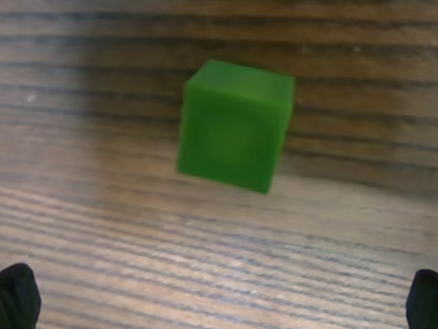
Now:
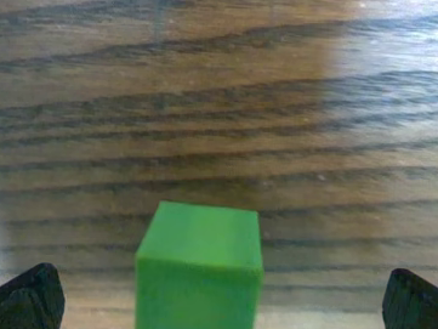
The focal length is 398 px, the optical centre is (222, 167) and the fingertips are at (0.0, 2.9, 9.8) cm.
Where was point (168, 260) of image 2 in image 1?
[212, 90]
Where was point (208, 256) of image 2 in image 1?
[245, 93]
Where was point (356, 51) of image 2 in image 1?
out of view
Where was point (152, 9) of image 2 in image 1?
out of view
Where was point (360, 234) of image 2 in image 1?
[384, 110]
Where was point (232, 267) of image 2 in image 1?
[264, 103]
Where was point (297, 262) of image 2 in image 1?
[322, 131]
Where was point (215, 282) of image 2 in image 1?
[248, 115]
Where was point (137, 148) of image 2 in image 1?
[195, 6]
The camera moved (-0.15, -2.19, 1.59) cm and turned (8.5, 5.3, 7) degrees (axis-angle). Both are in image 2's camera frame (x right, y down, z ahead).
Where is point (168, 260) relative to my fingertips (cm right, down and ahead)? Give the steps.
In image 1: (212, 90)
Lens distortion: small
Without the rotation = (212, 90) rotated by (-8.5, -5.3, -7) degrees = (170, 154)
Parallax in y = 154 - 260 = -106 px
Pixels from centre = 154 - 167 = -13 px
Depth = (focal length * move down - pixels from centre * move ahead) / parallax = (398 * (-2.19) - (-13) * 1.59) / (-106) = (-871.62 - (-20.67)) / (-106) = -850.95 / (-106) = 8.0 cm
Right of the camera = (x - centre x) * depth / focal length = (168 - 222) * 8.0 / 398 = -1.1 cm
Down from the camera = (y - centre y) * depth / focal length = (260 - 167) * 8.0 / 398 = 1.9 cm
Offset = (right, down, depth) - fingertips = (-1.1, 1.9, 8.0) - (0.0, 2.9, 9.8) = (-1.1, -1.0, -1.8) cm
Between the fingers? no
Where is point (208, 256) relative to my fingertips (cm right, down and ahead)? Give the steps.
In image 1: (245, 93)
Lens distortion: small
Without the rotation = (245, 93) rotated by (-8.5, -5.3, -7) degrees = (203, 153)
Parallax in y = 153 - 256 = -103 px
Pixels from centre = 153 - 167 = -14 px
Depth = (focal length * move down - pixels from centre * move ahead) / parallax = (398 * (-2.19) - (-14) * 1.59) / (-103) = (-871.62 - (-22.26)) / (-103) = -849.36 / (-103) = 8.2 cm
Right of the camera = (x - centre x) * depth / focal length = (208 - 222) * 8.2 / 398 = -0.3 cm
Down from the camera = (y - centre y) * depth / focal length = (256 - 167) * 8.2 / 398 = 1.8 cm
Offset = (right, down, depth) - fingertips = (-0.3, 1.8, 8.2) - (0.0, 2.9, 9.8) = (-0.3, -1.1, -1.6) cm
Between the fingers? maybe
